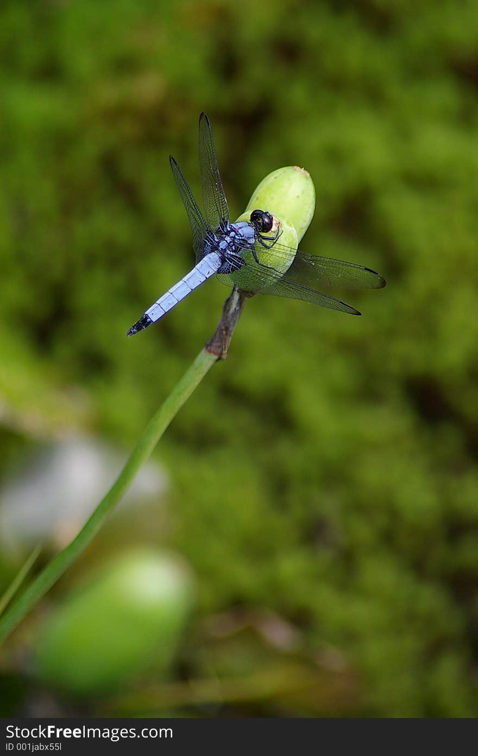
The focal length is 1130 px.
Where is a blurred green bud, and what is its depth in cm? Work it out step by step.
Pixel: (117, 624)
Edges: (44, 682), (188, 569)
Span in pixels = √((188 − 44)² + (682 − 569)²) = 183 px
True span ≈ 5.2 cm
Distance = focal length × true span ÷ span in pixels = 1130 × 5.2 ÷ 183 = 32.1 cm
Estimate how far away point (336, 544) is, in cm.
40.2
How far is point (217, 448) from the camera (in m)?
0.416
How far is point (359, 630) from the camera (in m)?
0.386
